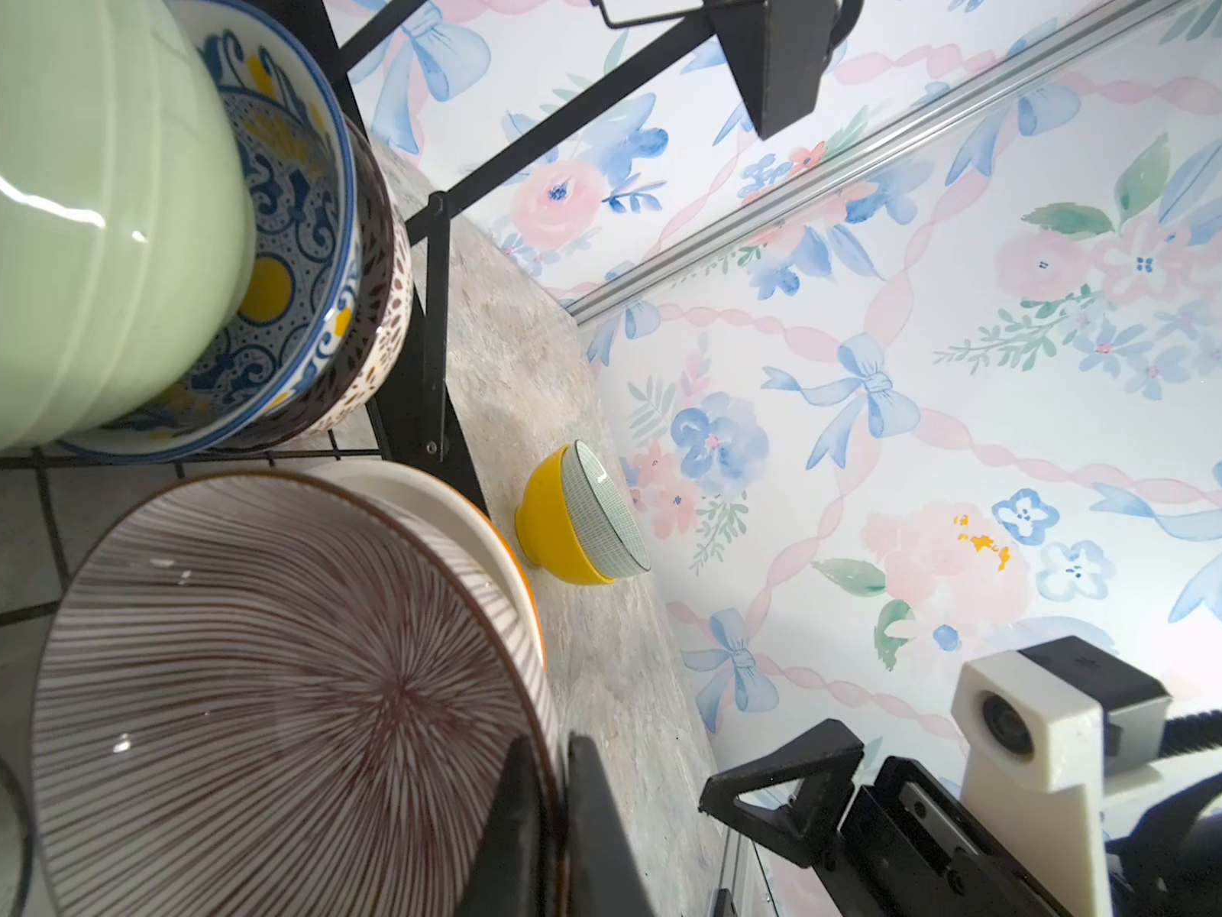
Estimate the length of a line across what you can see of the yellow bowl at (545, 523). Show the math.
True span ≈ 8.5 cm
Opposite edges: (535, 469), (573, 583)
Apparent span = √((573 - 535)² + (583 - 469)²) = 120 px
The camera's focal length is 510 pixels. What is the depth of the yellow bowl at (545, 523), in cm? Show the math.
Distance = focal length × true span / apparent span = 510 × 8.5 / 120 = 36.1 cm
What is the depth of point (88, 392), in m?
0.100
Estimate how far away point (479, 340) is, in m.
0.456
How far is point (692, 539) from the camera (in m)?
0.761
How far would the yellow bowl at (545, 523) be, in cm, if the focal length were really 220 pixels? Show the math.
Distance = focal length × true span / apparent span = 220 × 8.5 / 120 = 15.6 cm
